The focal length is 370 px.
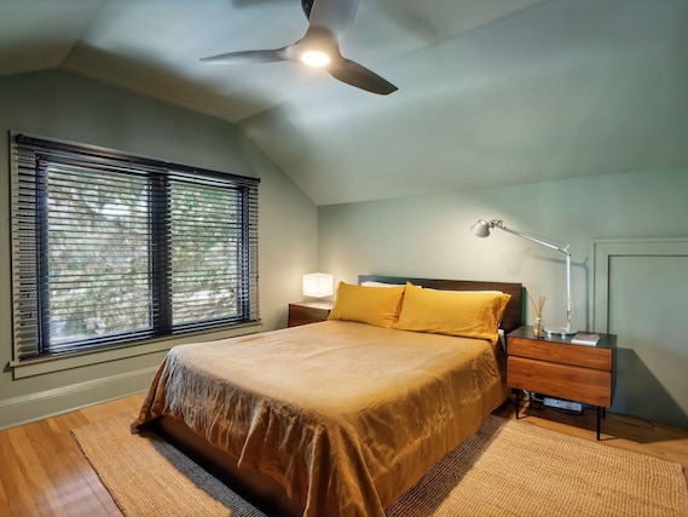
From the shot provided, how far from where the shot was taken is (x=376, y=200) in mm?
4106

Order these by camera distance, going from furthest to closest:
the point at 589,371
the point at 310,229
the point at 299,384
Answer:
the point at 310,229 > the point at 589,371 > the point at 299,384

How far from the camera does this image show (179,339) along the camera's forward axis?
3488mm

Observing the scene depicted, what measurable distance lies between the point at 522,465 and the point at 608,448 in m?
0.62

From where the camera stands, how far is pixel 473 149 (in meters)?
2.95

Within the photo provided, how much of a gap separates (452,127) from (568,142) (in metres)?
0.82

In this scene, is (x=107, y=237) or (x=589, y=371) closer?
(x=589, y=371)

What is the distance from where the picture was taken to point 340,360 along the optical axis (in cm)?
219

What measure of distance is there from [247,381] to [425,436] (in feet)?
3.00

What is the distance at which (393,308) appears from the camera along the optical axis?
3200mm

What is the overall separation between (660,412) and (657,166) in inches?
67.5

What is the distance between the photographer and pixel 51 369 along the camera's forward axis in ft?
9.14

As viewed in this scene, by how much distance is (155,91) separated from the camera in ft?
10.1

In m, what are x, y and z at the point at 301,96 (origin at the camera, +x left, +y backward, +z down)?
(0.33, -2.97, -1.30)

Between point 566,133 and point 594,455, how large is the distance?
207cm

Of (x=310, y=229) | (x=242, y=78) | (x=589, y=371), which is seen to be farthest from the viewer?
(x=310, y=229)

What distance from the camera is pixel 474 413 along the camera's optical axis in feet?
7.30

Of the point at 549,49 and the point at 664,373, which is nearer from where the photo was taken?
the point at 549,49

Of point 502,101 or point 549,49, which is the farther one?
point 502,101

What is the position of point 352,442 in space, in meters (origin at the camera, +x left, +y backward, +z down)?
(-0.04, -1.44, 0.72)

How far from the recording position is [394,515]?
66.3 inches

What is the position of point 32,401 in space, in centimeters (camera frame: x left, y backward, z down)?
(221, -271, 101)

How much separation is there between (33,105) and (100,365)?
197cm
